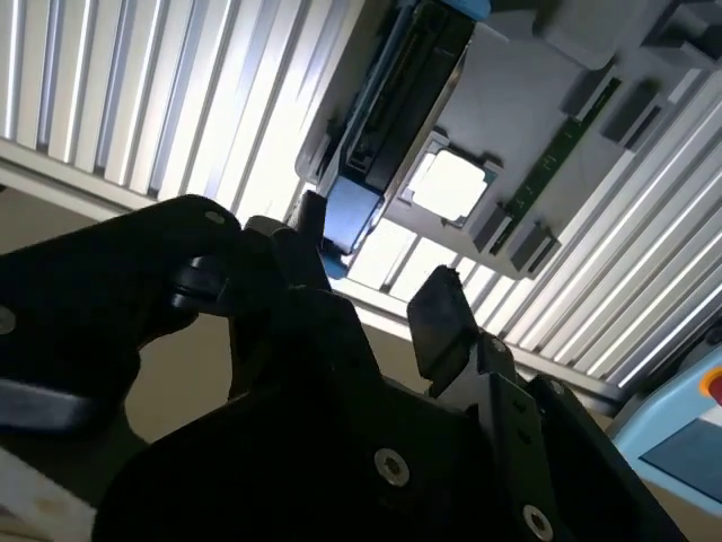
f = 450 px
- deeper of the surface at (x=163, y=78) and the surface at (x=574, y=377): the surface at (x=574, y=377)
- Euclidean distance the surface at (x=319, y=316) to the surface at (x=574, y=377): 40.8 centimetres
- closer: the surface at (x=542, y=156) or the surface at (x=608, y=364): the surface at (x=542, y=156)
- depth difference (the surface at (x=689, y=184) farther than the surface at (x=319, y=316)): 23.8 centimetres
